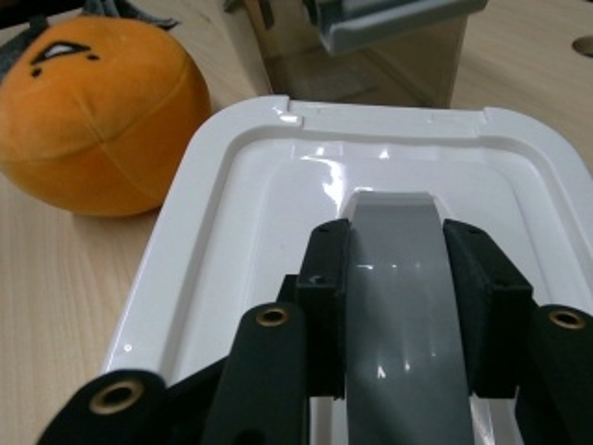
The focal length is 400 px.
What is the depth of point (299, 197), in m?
0.154
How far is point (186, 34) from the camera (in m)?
0.477
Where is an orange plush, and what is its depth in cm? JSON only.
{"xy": [100, 108], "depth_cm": 20.1}
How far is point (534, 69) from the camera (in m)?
0.355
